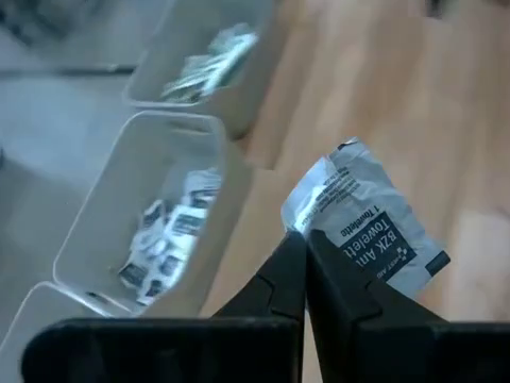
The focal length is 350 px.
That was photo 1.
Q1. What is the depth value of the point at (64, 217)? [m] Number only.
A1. 2.04

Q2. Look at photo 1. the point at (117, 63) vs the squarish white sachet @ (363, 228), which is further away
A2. point at (117, 63)

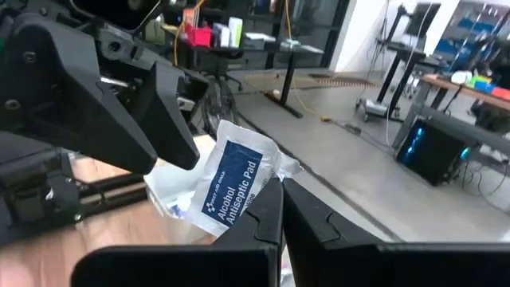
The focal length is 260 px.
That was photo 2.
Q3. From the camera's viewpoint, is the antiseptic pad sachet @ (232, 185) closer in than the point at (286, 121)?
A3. yes

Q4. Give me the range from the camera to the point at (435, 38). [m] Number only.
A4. 4.21

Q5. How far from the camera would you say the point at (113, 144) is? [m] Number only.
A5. 0.12

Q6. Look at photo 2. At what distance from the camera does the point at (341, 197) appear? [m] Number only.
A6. 1.96

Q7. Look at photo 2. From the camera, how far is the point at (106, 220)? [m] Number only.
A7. 0.46

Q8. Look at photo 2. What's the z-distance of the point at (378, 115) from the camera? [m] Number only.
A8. 3.32

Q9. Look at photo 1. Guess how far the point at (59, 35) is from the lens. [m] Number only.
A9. 3.28

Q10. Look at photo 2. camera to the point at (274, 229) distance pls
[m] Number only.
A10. 0.06

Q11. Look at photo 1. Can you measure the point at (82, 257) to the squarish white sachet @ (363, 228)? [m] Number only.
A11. 0.35

